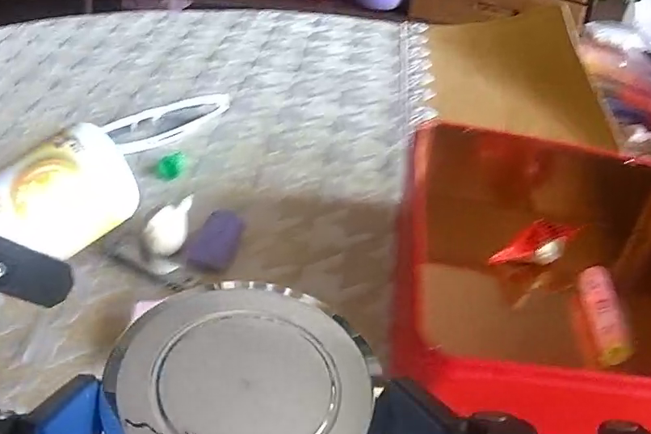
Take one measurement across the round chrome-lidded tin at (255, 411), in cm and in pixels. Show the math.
Actual span: about 6.0 cm
Opposite edges: (104, 433), (375, 395)
Span in the image = sqrt((375 - 104)^2 + (433 - 395)^2) = 274 px
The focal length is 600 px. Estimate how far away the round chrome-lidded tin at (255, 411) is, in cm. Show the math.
Distance = focal length * actual span / span in the image = 600 * 6.0 / 274 = 13.1 cm
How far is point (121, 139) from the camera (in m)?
0.443
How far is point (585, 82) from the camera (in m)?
0.479
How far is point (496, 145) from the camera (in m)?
0.339
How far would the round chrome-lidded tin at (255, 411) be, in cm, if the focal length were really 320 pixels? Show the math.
Distance = focal length * actual span / span in the image = 320 * 6.0 / 274 = 7.0 cm
